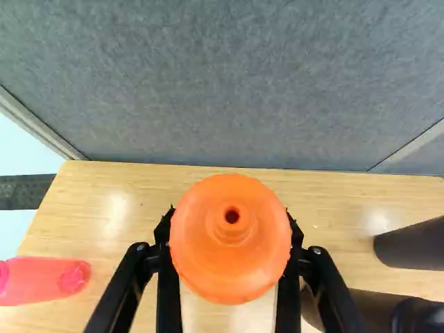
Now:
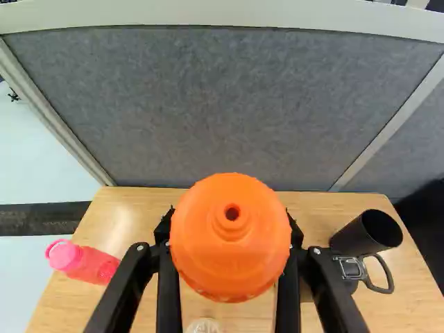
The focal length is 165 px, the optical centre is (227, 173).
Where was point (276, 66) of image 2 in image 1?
out of view
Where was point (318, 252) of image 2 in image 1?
on the gripper
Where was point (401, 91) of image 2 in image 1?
out of view
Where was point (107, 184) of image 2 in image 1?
[72, 158]
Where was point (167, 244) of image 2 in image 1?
on the gripper
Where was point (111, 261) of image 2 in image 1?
[71, 268]
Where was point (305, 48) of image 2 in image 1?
out of view
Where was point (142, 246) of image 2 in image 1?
on the gripper
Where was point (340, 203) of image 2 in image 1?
[383, 189]
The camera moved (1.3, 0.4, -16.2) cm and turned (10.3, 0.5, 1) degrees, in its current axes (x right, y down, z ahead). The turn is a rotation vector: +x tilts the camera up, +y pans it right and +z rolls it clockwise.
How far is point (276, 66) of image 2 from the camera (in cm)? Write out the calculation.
Match in image 1: out of view, so can't triangulate
Estimated depth ≈ 32.0 cm
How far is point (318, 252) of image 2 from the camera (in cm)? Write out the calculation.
Match in image 1: it moves with the camera, so can't triangulate
Estimated depth ≈ 11.8 cm
